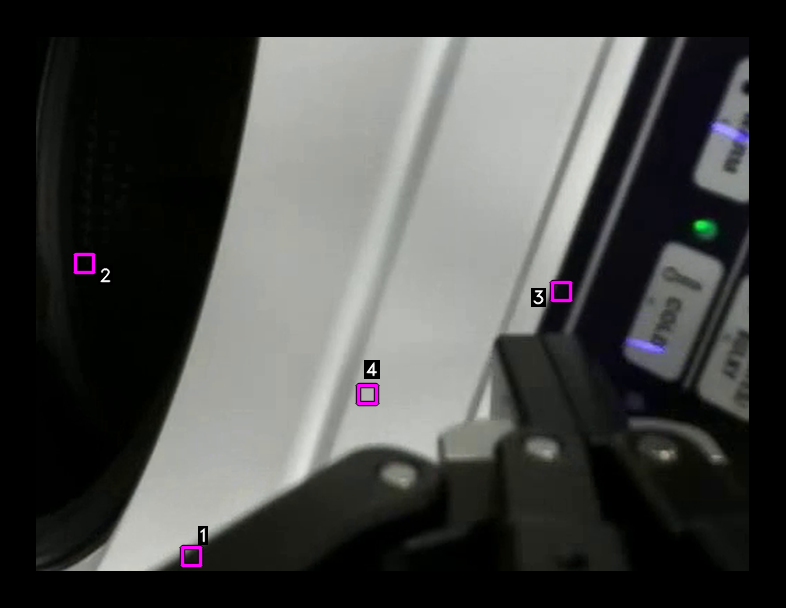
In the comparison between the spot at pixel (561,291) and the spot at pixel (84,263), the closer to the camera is the spot at pixel (561,291).
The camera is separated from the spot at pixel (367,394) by 9.3in.
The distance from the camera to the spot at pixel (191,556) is 4.2in.
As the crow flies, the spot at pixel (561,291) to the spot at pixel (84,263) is 22.7in.
